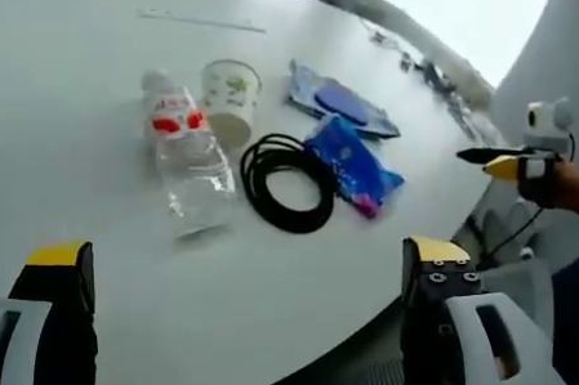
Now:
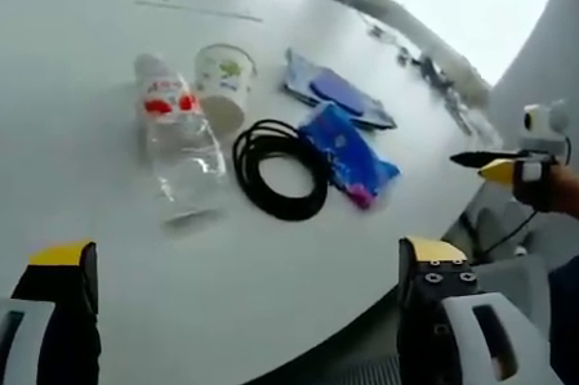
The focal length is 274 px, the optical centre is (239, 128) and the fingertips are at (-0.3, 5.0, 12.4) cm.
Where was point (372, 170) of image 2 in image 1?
[377, 180]
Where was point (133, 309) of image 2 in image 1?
[138, 320]
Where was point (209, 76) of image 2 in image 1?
[216, 93]
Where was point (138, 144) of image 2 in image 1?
[146, 162]
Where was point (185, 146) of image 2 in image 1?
[194, 164]
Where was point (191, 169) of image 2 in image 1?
[202, 186]
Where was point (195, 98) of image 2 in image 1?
[202, 115]
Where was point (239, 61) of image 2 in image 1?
[244, 76]
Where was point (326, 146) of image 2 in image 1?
[332, 157]
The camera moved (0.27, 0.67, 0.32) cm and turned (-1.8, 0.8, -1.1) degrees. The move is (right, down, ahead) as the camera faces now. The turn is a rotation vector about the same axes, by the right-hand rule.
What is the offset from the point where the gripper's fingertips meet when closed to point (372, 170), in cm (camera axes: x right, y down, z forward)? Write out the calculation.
Same point in image 1: (377, 180)
Lens distortion: too large to triangulate
Depth ≈ 30.6 cm
Right of the camera ≈ 16.3 cm
Down from the camera ≈ 5.2 cm
Offset = (right, down, depth) − fingertips = (16.3, 5.2, 30.6) − (-0.3, 5.0, 12.4) = (16.6, 0.2, 18.2) cm
Would closing now pinch that exact spot? no
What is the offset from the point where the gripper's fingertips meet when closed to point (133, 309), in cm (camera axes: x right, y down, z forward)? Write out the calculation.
Same point in image 1: (138, 320)
Lens distortion: too large to triangulate
Depth ≈ 14.6 cm
Right of the camera ≈ -7.2 cm
Down from the camera ≈ 12.3 cm
Offset = (right, down, depth) − fingertips = (-7.2, 12.3, 14.6) − (-0.3, 5.0, 12.4) = (-6.9, 7.3, 2.2) cm
Would closing now pinch that exact spot? no
